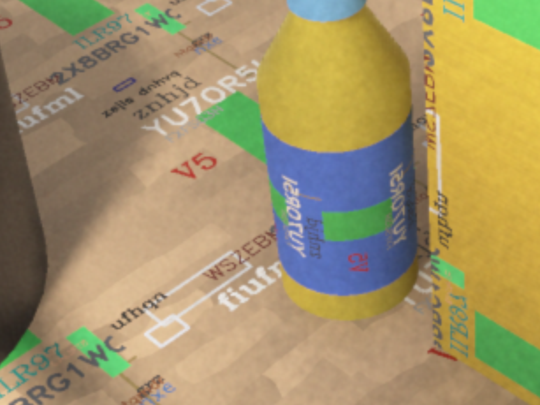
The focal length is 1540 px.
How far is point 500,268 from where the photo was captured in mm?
567

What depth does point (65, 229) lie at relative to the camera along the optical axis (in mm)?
706

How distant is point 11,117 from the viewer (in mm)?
632

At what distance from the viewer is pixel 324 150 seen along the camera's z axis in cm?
58.6

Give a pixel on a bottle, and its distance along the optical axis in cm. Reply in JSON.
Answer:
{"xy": [338, 143], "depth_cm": 58.3}

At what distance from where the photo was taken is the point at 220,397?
62.2cm

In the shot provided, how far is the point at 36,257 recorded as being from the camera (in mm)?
665

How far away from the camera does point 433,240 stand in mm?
590

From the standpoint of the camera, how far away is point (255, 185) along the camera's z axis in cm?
71.7
